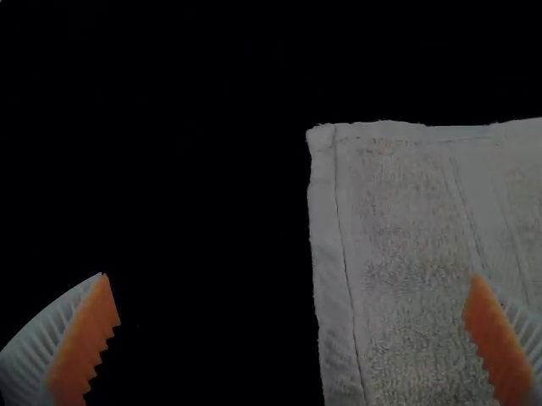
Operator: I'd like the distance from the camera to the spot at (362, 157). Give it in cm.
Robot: 20
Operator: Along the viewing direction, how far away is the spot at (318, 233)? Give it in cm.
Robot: 18
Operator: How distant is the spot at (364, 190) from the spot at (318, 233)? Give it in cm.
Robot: 3
